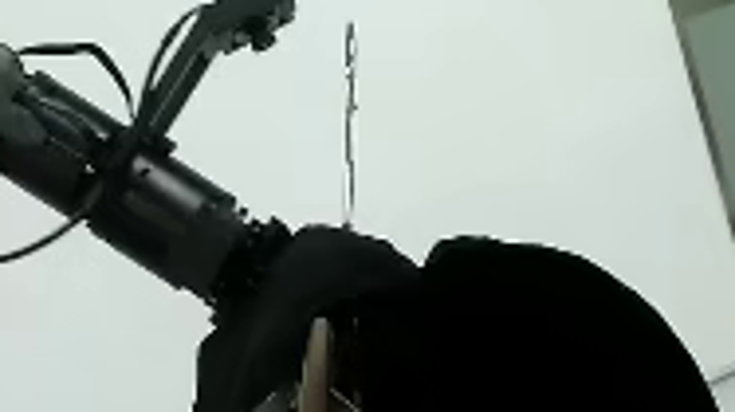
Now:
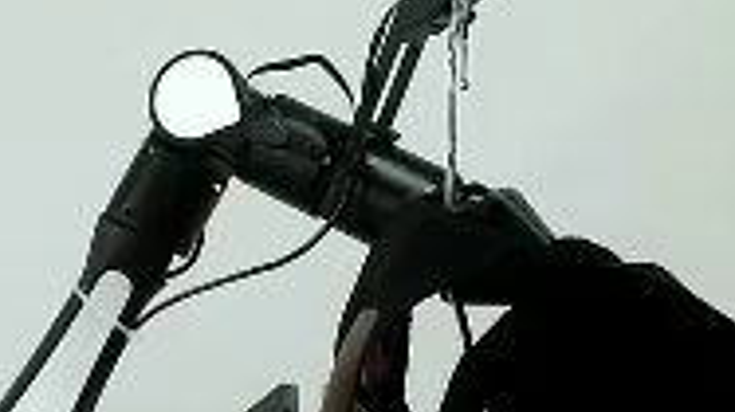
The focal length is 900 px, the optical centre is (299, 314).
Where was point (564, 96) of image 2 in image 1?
[367, 181]
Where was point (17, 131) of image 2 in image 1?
out of view
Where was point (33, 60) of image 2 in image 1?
out of view
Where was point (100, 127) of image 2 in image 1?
out of view
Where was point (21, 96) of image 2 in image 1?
out of view
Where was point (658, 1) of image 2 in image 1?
[461, 116]
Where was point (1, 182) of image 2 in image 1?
out of view
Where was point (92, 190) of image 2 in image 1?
out of view
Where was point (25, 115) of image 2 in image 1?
out of view
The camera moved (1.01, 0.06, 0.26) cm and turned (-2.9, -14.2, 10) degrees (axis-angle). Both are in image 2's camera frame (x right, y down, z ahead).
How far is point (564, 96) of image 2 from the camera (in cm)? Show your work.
Match in image 1: (367, 181)
Lens distortion: small
Corrected for the turn = (367, 181) rotated by (2.9, 14.2, -10) degrees = (571, 96)
Disparity in x = 571 - 564 = 7 px, too small to triangulate
Depth by eye: about 108.6 cm
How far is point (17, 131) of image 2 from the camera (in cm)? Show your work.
Match in image 1: out of view, so can't triangulate
Depth by eye: about 109.4 cm
